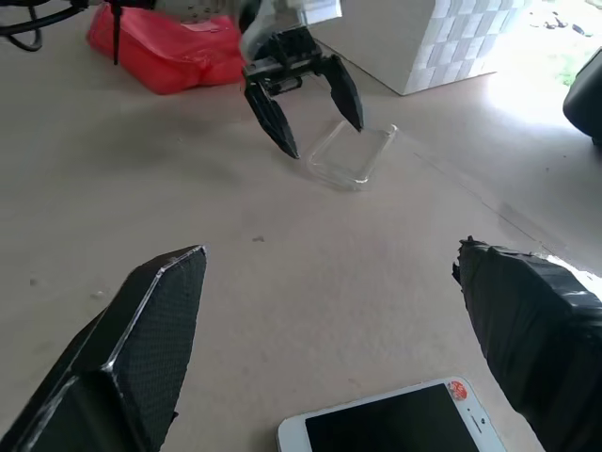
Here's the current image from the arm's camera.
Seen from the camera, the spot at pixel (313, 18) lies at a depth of 12 inches.
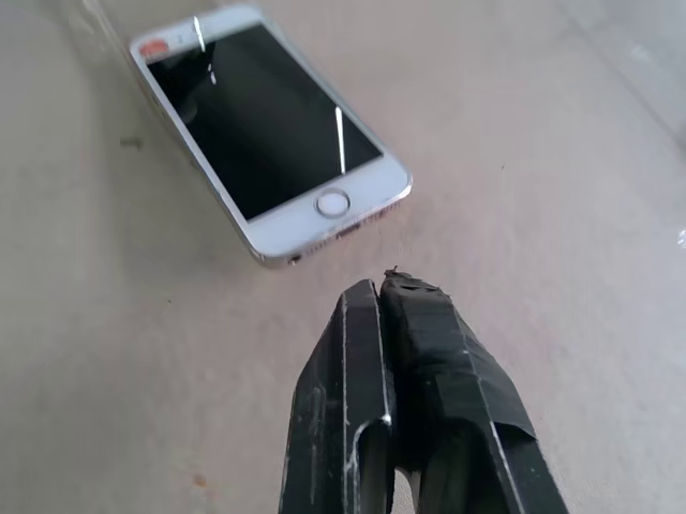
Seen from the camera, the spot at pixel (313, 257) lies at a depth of 6 inches.
